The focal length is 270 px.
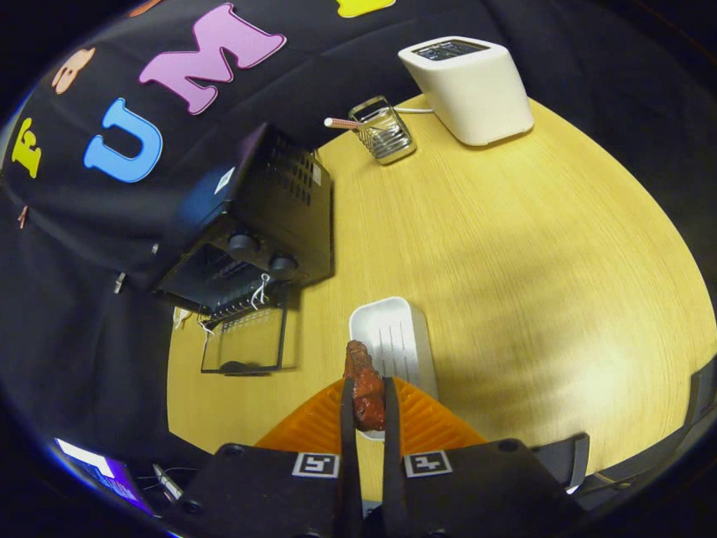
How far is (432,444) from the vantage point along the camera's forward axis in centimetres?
7.1

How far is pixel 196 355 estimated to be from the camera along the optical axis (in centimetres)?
55.7

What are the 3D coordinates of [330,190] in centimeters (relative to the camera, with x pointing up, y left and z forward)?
(16.9, 5.2, 49.4)

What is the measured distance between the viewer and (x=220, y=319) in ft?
1.546

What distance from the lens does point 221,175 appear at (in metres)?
0.332

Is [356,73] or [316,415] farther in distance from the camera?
[356,73]

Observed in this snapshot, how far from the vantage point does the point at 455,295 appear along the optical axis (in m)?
0.272

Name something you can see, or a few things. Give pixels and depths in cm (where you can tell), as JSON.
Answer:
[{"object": "food", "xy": [365, 385]}, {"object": "white pop-up toaster", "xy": [471, 88], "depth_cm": 21.5}, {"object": "white tray", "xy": [400, 330], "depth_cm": 27.0}, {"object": "pale wooden table", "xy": [509, 276], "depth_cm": 24.4}, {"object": "black toaster oven", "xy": [266, 217], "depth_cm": 30.1}, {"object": "small clear holder", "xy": [383, 129]}]

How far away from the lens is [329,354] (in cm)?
33.3

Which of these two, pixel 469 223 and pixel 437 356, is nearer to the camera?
pixel 437 356

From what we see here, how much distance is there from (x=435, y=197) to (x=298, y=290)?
10.05 inches

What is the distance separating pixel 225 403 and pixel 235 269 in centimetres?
30.6

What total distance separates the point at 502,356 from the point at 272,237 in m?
0.281

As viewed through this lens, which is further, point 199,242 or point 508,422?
point 199,242

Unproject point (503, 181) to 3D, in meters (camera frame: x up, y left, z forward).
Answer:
(0.123, -0.177, 0.287)

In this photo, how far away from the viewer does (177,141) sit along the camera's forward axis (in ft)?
1.928

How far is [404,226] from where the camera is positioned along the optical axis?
0.351 metres

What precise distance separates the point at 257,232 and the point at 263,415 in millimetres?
320
